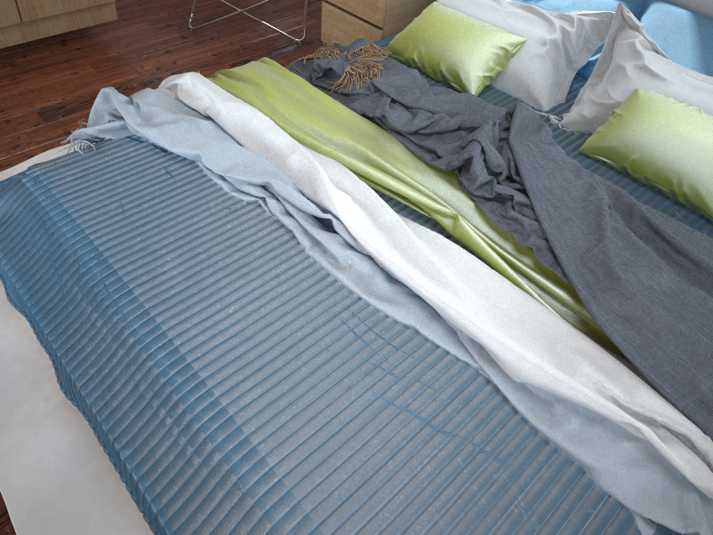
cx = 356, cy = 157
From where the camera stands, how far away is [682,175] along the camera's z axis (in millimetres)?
1766

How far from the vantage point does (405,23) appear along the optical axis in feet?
9.53

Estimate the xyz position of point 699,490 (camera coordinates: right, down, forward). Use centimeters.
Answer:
(62, 60, 110)

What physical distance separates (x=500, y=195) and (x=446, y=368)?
1.68 ft

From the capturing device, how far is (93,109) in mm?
2008

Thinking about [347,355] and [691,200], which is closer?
[347,355]

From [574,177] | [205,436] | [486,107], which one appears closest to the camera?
[205,436]

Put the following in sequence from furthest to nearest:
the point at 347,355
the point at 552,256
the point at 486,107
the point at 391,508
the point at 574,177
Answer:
the point at 486,107
the point at 574,177
the point at 552,256
the point at 347,355
the point at 391,508

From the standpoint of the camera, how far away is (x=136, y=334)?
4.44 ft

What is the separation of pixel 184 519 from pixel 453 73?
1.64m

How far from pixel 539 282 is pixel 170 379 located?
2.84ft

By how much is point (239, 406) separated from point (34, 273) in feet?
2.31

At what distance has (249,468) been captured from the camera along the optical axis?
3.71 feet

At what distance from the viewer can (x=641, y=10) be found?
2408 mm

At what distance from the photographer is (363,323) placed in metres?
1.40

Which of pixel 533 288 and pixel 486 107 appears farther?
pixel 486 107

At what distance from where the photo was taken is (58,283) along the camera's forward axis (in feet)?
4.94

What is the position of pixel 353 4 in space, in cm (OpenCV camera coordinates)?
(-1, -73, 289)

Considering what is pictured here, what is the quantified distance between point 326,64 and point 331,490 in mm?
1448

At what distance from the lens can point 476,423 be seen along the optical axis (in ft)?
4.00

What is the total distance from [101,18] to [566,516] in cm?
283

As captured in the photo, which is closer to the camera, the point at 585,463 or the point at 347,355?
the point at 585,463

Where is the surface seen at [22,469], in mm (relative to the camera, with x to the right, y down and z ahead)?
(-753, 703, 1371)
